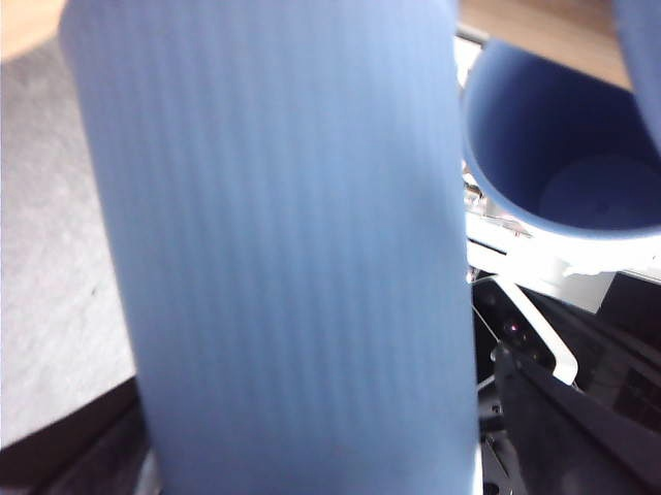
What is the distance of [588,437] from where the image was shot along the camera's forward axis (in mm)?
84

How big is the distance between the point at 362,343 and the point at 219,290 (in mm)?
23

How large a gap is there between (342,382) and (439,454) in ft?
0.086

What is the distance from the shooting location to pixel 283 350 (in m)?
0.072

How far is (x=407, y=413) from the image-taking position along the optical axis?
3.12 inches

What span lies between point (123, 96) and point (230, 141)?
0.056ft

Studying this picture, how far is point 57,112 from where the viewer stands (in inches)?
8.10

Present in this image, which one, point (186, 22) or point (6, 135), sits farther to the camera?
point (6, 135)

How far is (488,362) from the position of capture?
291 millimetres

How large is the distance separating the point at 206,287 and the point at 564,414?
0.071 meters

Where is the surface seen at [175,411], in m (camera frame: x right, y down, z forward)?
(-0.029, 0.029, 0.081)

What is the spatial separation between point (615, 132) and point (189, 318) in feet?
0.520

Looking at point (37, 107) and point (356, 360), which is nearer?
point (356, 360)

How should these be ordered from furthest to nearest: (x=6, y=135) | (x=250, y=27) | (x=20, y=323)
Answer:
(x=20, y=323), (x=6, y=135), (x=250, y=27)

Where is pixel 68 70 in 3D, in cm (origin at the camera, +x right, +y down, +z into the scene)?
(-11.8, -7.6, 20.3)

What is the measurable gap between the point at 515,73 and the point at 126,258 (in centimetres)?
11.7

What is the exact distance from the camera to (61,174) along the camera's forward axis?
225 millimetres

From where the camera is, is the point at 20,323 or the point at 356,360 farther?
the point at 20,323

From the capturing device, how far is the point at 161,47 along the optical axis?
2.48 inches

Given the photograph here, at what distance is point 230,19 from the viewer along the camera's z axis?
0.201 ft

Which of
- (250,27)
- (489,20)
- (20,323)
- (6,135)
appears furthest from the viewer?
(20,323)

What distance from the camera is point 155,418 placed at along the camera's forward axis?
88 millimetres

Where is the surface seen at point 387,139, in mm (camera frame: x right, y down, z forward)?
(6, -16, 69)
